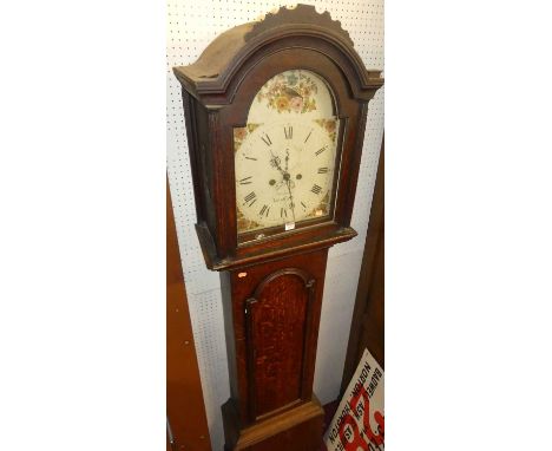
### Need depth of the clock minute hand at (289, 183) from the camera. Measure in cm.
Roughly 135.7 cm

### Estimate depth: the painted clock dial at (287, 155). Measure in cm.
Roughly 131.1 cm

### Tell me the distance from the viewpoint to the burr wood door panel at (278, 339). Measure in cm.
Roughly 165.4 cm

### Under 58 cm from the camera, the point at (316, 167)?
No

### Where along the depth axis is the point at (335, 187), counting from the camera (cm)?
Roughly 141.3 cm

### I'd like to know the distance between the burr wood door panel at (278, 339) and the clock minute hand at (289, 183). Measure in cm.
Roughly 58.8 cm

